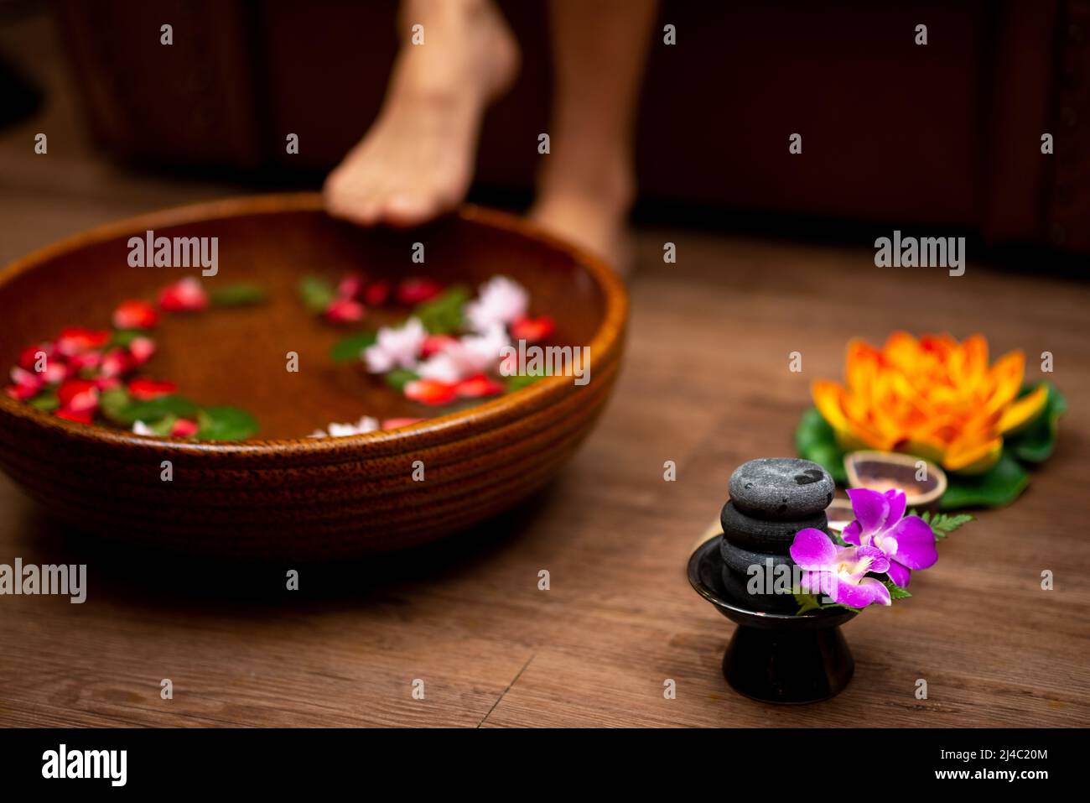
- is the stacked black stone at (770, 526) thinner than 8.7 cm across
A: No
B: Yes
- B
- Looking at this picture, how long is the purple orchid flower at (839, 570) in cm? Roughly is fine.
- 6 cm
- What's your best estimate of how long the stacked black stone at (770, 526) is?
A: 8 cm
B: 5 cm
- A
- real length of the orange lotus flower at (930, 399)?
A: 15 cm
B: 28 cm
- A
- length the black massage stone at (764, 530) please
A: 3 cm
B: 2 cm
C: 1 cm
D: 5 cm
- D
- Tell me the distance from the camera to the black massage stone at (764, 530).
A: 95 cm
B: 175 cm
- A
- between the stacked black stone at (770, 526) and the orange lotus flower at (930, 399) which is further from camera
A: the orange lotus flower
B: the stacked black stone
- A
